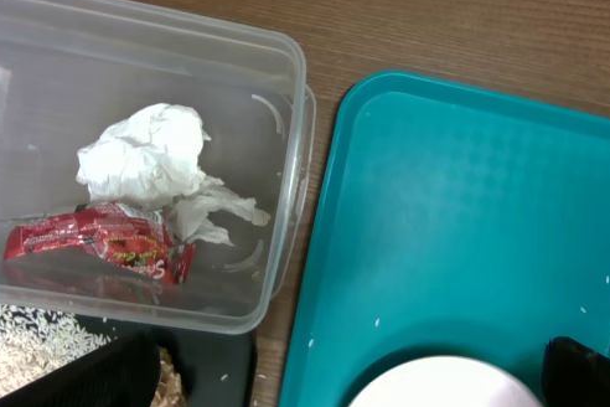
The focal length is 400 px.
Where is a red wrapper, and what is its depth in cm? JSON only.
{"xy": [97, 238], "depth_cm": 29.0}
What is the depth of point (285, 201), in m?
0.26
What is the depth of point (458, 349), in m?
0.36
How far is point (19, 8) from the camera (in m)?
0.28
